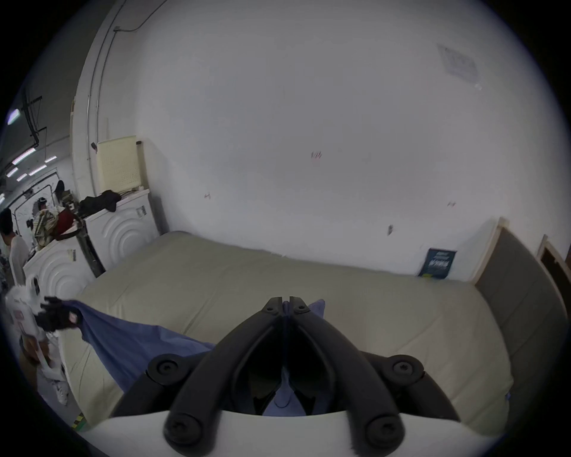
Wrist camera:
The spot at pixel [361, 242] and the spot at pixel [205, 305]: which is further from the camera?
The spot at pixel [361, 242]
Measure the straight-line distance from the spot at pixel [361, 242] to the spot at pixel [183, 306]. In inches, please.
30.5 inches
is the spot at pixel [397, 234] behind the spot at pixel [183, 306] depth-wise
Yes
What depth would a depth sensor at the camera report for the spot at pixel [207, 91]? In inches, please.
25.0 inches
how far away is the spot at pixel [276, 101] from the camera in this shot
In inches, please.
22.5 inches
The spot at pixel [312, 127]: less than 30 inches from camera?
Yes
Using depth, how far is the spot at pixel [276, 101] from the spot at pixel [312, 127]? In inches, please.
7.6 inches
